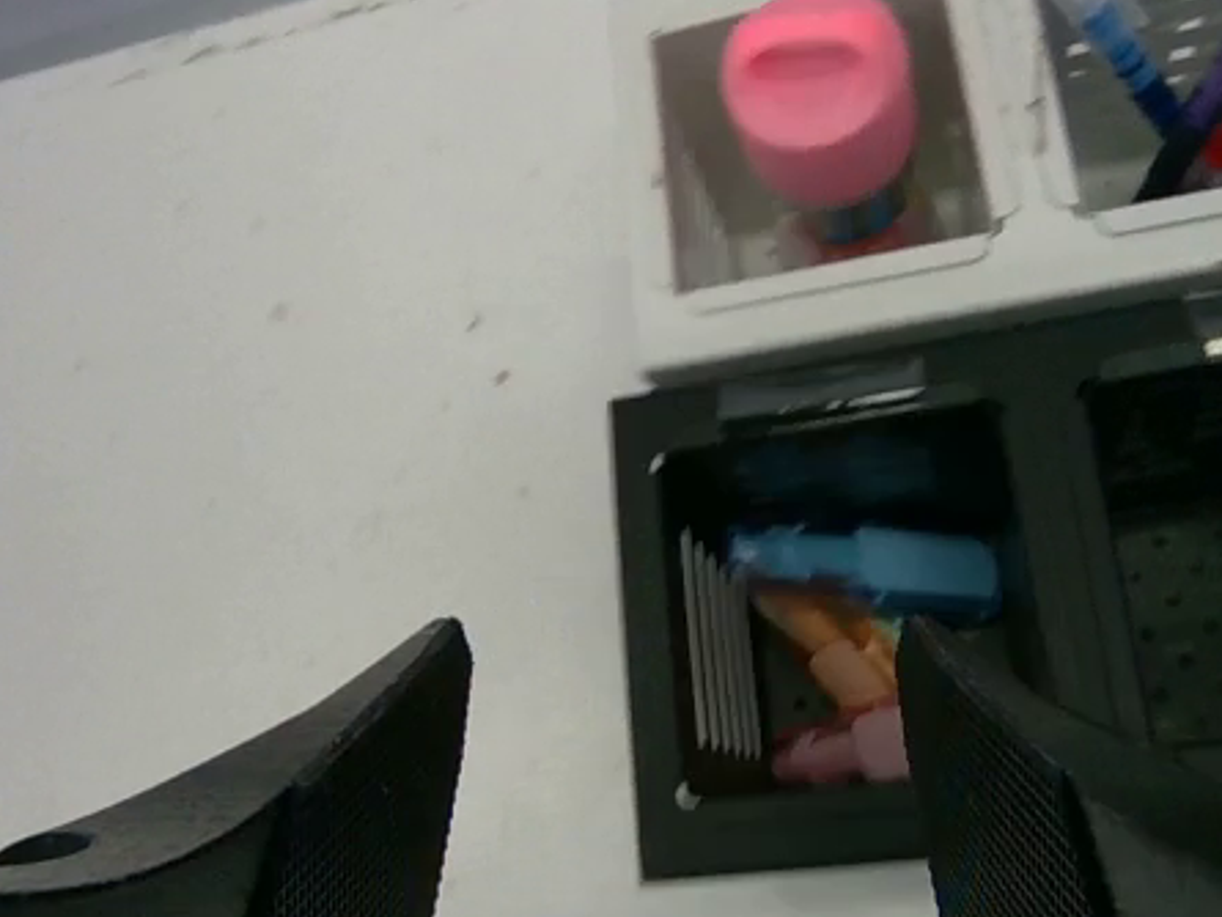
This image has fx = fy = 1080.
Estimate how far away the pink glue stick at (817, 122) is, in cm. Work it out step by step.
Physical size ≈ 4.0 cm
Edge pixels: (736, 136), (914, 106)
Apparent size = √((914 − 736)² + (136 − 106)²) = 181 px
Depth = focal length × physical size / apparent size = 1080 × 4.0 / 181 = 23.9 cm
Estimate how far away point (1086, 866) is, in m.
0.08
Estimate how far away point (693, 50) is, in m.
0.28
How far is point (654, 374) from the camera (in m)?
0.25
